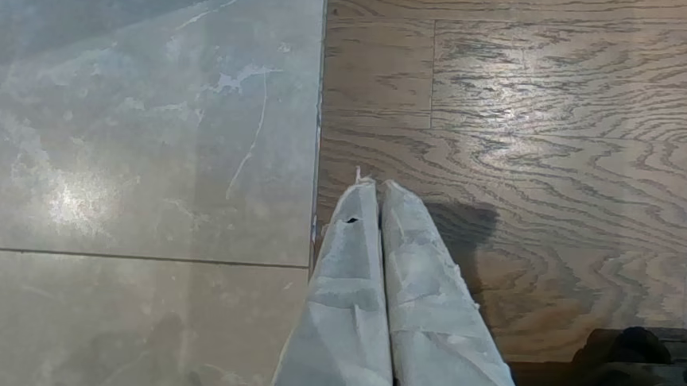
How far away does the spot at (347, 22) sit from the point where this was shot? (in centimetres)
~61.6 centimeters
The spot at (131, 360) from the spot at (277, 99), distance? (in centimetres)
~35.7 centimeters
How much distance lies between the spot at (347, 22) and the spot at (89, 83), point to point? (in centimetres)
~31.7 centimeters
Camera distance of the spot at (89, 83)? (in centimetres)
~61.2 centimeters
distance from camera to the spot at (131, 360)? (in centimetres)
~59.4 centimeters
